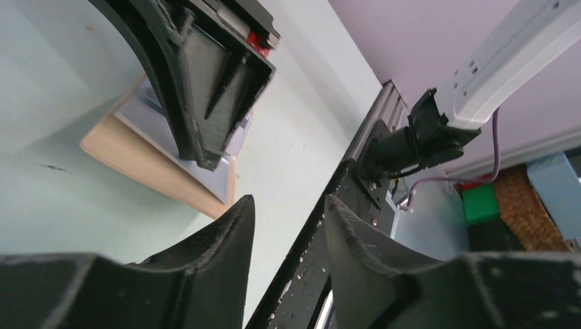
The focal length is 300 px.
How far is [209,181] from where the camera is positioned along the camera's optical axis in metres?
0.212

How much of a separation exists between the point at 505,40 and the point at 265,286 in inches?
13.25

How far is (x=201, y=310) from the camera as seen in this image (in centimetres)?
5.9

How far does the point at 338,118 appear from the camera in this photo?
17.87 inches

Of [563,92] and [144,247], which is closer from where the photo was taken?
[144,247]

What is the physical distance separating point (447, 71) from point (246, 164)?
587 mm

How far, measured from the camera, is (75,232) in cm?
17.0

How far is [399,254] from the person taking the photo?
0.239 feet

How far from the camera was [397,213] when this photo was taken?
18.65 inches

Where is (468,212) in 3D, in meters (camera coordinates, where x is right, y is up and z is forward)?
(0.449, -0.120, 0.744)

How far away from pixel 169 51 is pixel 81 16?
128mm

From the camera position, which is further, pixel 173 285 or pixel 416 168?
pixel 416 168

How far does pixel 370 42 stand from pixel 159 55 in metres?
0.625

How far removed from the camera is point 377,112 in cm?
57.7

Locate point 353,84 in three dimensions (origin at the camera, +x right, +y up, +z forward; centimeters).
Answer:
(11.4, 15.1, 54.8)

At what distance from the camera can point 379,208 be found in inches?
16.73

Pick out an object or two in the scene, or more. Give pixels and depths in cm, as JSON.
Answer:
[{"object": "holder", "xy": [131, 161], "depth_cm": 17.7}]

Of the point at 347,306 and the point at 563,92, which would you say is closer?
the point at 347,306
